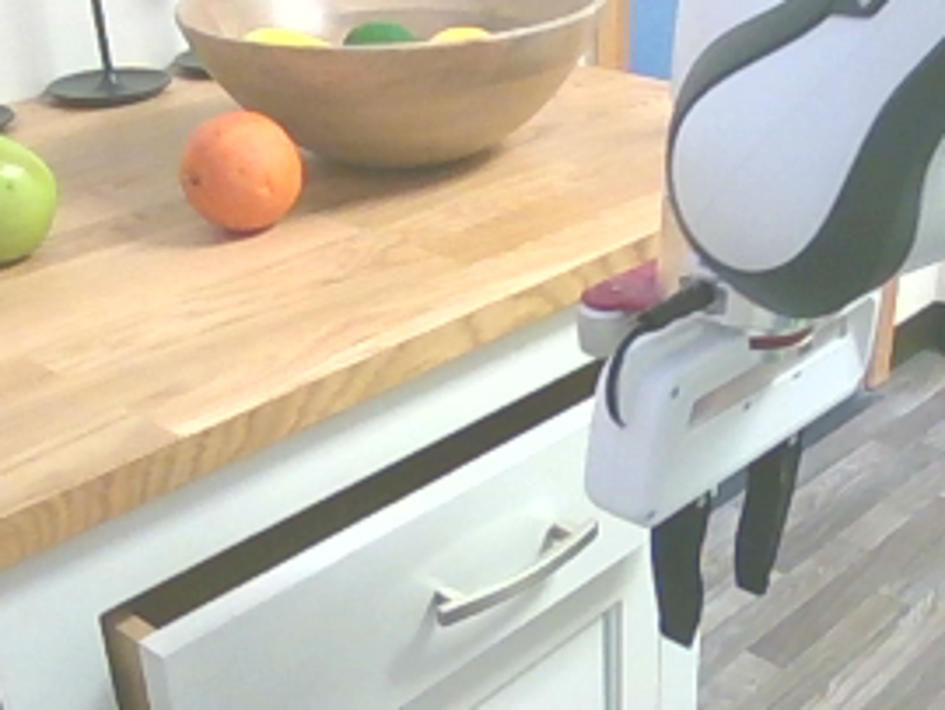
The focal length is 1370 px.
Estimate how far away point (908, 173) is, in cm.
42.3
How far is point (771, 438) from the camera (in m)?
0.65
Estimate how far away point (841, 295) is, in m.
0.46
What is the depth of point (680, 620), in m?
0.68
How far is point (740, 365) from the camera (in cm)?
60.6
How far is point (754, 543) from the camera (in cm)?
70.9
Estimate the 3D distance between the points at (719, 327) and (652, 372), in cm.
5.1
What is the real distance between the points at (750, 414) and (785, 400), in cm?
3.1
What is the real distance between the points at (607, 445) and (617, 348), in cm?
4.6
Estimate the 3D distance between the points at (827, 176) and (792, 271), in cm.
3.5
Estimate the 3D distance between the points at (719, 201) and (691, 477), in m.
0.18
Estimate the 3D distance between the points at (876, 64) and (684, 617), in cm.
32.8
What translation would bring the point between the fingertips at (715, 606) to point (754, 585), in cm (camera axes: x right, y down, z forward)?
2.2, -1.0, 1.2
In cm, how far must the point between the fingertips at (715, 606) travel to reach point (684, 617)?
3.8
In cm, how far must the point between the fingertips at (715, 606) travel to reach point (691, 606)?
4.4
